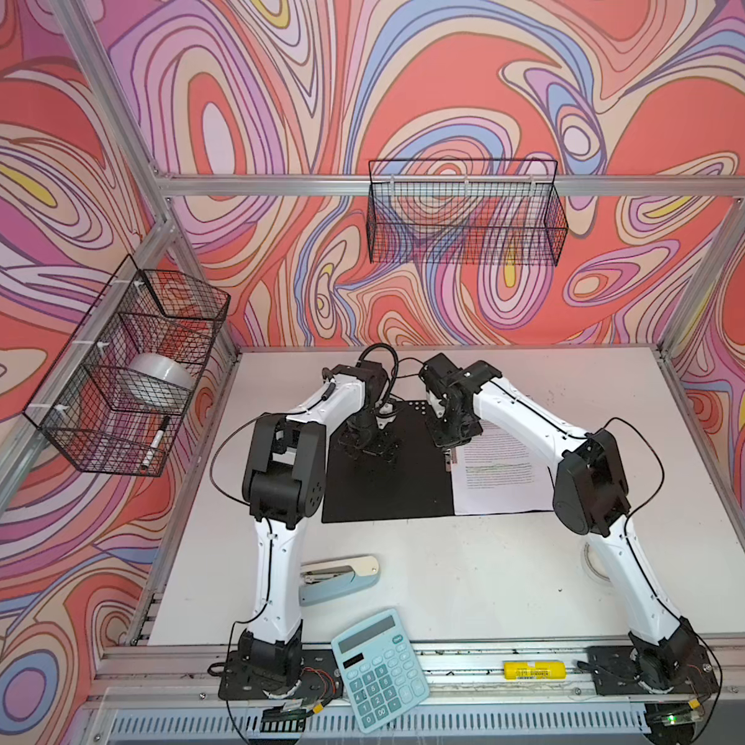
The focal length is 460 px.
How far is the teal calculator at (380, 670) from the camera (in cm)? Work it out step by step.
Actual size ≈ 11.7 cm
Endpoints: (345, 684), (416, 657)
Size in pixels = √((416 - 345)² + (684 - 657)²) = 76 px
Distance = focal length × actual size / size in pixels = 460 × 11.7 / 76 = 70.8 cm
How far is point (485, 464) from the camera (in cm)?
100.1
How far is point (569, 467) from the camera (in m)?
0.584
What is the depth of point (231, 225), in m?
1.001
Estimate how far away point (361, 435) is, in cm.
88.5
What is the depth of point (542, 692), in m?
0.736
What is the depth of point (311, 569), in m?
0.829
